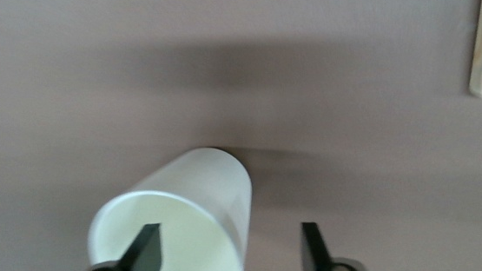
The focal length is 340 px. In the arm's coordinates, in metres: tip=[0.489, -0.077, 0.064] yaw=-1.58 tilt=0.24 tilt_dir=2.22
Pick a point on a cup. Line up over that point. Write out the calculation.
Cup: pixel (197, 196)
Going straight down, the gripper lands at: (233, 230)
Error right in the image ≈ -0.014 m
Error up in the image ≈ 0.023 m
Image right, in the arm's axes = (cos(yaw), sin(yaw)) = (cos(-1.58), sin(-1.58)) = (-0.009, -1.000)
Image up, in the arm's axes = (-sin(yaw), cos(yaw)) = (1.000, -0.009)
Move = error right * image right + error up * image up = -0.014 * (-0.009, -1.000) + 0.023 * (1.000, -0.009) = (0.023, 0.014) m
Target = tip + move = (0.489, -0.077) + (0.023, 0.014) = (0.512, -0.063) m
Distance to move = sqrt(0.023^2 + 0.014^2) = 0.027 m
Lined up before the move (within 0.02 m)? 0.027 >= 0.02, so no
